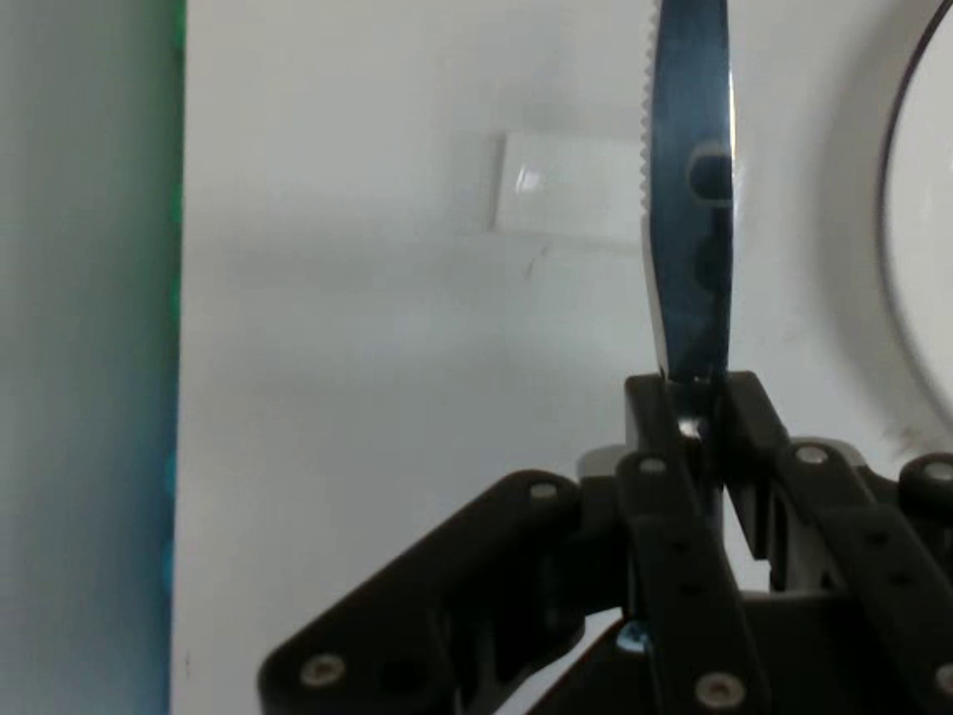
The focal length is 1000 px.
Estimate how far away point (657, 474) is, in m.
0.146
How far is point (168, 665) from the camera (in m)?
0.356
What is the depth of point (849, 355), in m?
0.304
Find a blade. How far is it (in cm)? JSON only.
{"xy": [689, 107], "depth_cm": 17.5}
